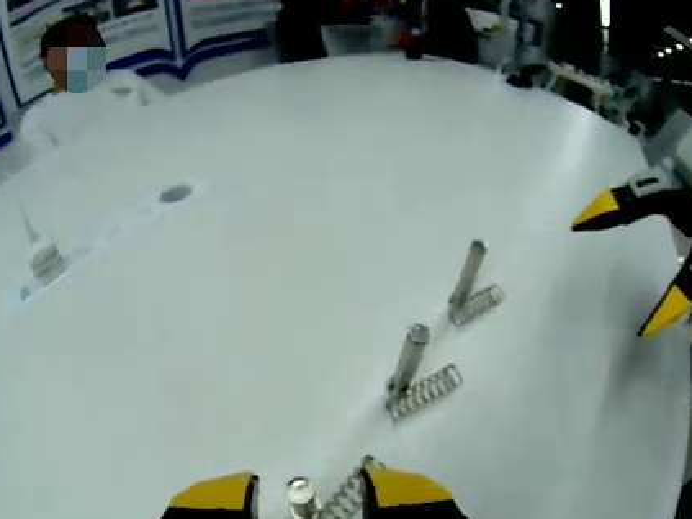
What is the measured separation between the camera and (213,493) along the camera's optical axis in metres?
0.07

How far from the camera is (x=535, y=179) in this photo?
0.46 m

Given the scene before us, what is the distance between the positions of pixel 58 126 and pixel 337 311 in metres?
1.08

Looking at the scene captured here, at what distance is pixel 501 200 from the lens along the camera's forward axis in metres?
0.39

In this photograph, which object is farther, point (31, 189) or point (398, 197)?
point (31, 189)

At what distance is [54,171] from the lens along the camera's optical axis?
1.579 feet

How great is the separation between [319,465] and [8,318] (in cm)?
33.4

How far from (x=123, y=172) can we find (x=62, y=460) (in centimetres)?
42.0

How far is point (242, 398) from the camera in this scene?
19.4 centimetres

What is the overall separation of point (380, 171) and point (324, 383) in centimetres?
29.1

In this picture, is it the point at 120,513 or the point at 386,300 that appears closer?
the point at 120,513

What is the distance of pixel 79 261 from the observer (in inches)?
11.18

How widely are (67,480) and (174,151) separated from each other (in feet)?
1.55

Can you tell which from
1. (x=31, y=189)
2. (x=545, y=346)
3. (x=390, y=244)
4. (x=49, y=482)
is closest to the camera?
(x=49, y=482)

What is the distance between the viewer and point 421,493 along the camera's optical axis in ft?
0.27

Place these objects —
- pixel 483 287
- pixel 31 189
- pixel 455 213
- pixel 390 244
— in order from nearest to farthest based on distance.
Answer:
pixel 483 287 < pixel 390 244 < pixel 455 213 < pixel 31 189

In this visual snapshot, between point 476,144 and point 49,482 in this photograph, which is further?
point 476,144

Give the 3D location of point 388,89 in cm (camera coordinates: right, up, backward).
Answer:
(11.4, 42.3, -78.6)

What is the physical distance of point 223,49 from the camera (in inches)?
74.04

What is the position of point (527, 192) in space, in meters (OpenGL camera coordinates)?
(0.248, 0.098, -0.423)

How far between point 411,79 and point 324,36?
1.693 ft

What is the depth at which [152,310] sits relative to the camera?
0.24 m

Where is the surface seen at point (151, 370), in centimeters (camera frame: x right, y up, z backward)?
(-13.3, -7.3, -20.2)
